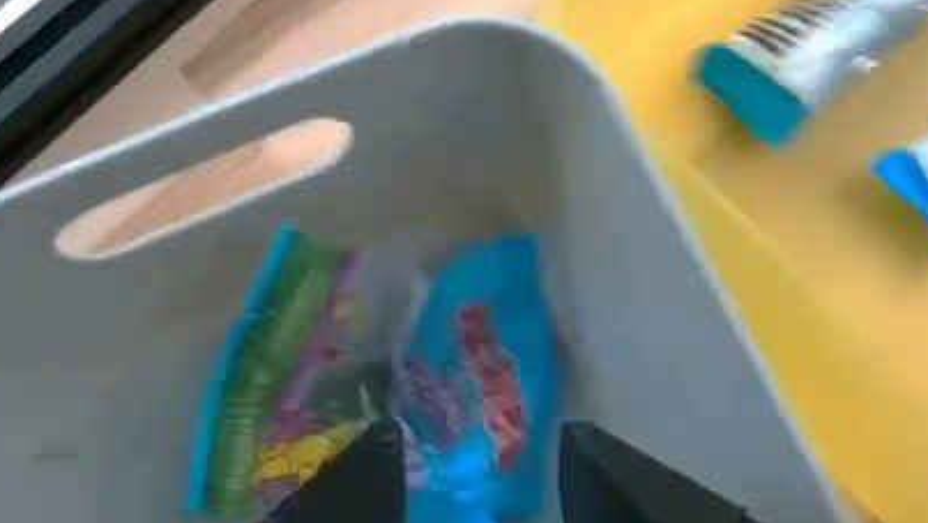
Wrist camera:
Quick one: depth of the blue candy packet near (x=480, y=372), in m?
around 0.175 m

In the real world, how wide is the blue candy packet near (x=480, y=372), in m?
around 0.039 m

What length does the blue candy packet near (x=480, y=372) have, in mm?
around 61 mm

